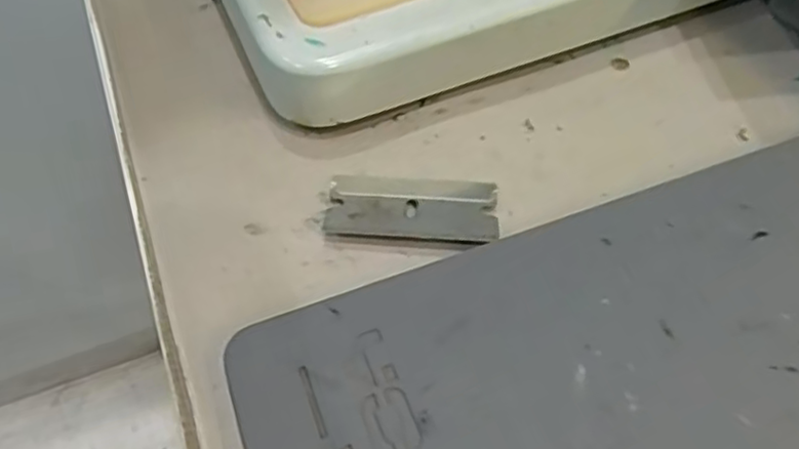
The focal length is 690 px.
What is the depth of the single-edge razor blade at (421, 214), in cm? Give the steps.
Endpoints: (324, 210), (497, 218)
Physical span ≈ 4.0 cm
Span in pixels = √((497 - 324)² + (218 - 210)²) = 173 px
Depth = focal length · physical span / span in pixels = 690 · 4.0 / 173 = 16.0 cm
